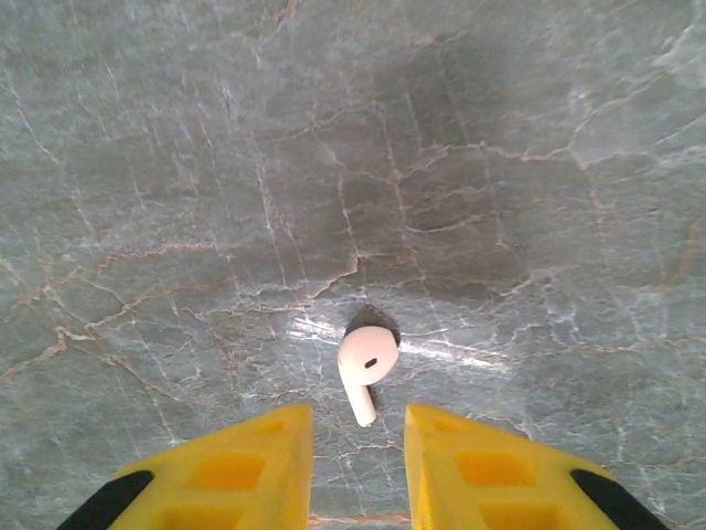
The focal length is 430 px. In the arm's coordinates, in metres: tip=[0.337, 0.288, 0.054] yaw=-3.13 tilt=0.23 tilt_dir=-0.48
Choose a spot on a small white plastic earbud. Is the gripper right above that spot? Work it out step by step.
Small white plastic earbud: pixel (368, 353)
Where the gripper would land: (377, 360)
Offset right in the image ≈ -0.002 m
Offset up in the image ≈ 0.002 m
Image right, in the arm's axes = (cos(yaw), sin(yaw)) = (cos(-3.13), sin(-3.13)) = (-1.000, -0.012)
Image up, in the arm's axes = (-sin(yaw), cos(yaw)) = (0.012, -1.000)
Move = offset right × image right + offset up × image up = -0.002 × (-1.000, -0.012) + 0.002 × (0.012, -1.000) = (0.002, -0.002) m
Target = tip + move = (0.337, 0.288) + (0.002, -0.002) = (0.339, 0.286) m
Distance to move = √(0.002² + (-0.002)²) = 0.003 m
Lined up (within 0.02 m)? 0.003 < 0.02, so yes
